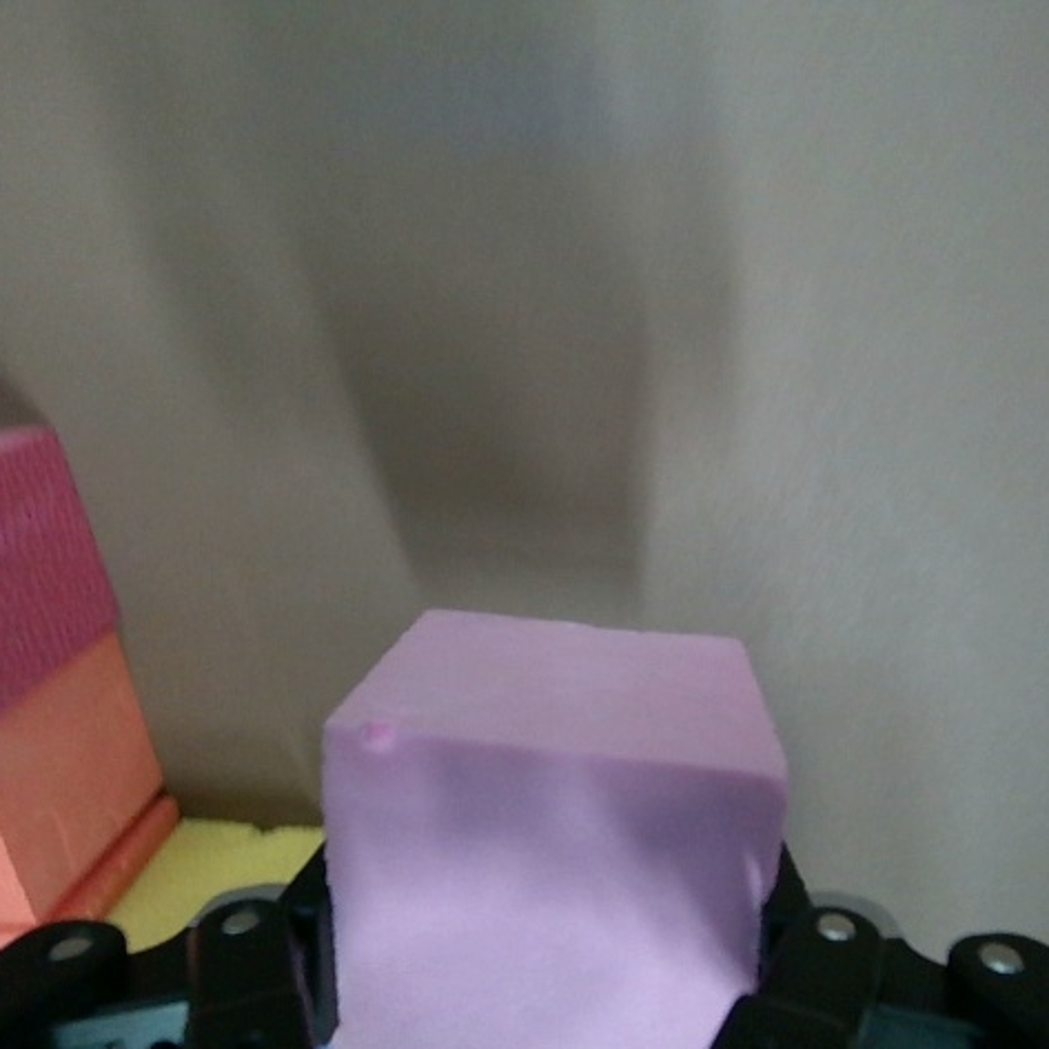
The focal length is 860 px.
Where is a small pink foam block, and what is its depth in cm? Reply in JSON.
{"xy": [557, 797], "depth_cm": 11.3}
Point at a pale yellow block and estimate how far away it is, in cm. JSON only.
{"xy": [207, 859], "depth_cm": 27.6}
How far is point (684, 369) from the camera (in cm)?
22.5
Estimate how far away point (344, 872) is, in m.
0.116
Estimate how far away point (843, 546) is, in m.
0.241
